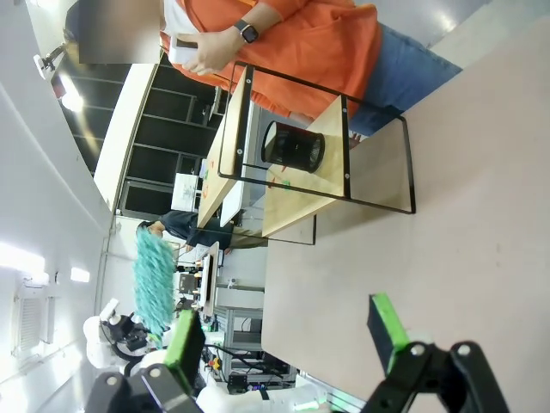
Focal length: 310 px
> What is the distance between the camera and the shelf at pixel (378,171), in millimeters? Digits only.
655
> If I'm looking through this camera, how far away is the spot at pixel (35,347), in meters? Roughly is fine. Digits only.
2.24
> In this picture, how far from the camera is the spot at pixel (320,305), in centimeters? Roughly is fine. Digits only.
80
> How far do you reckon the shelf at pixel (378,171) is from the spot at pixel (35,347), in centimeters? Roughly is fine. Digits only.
344
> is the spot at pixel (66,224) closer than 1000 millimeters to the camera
no
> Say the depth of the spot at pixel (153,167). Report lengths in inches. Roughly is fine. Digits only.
221
